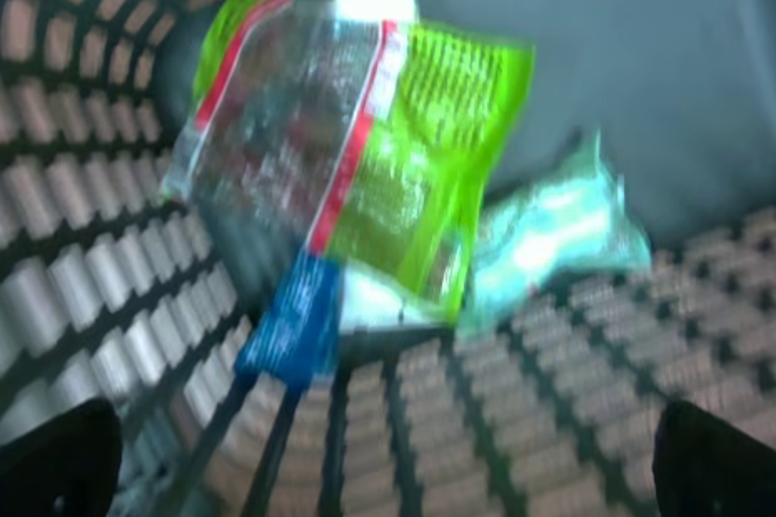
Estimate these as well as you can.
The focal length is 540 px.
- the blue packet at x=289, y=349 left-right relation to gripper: left
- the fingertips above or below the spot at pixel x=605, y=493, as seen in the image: above
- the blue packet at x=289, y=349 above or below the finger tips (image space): above
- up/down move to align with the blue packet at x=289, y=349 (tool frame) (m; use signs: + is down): 0.115
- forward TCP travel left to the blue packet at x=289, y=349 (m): 0.173
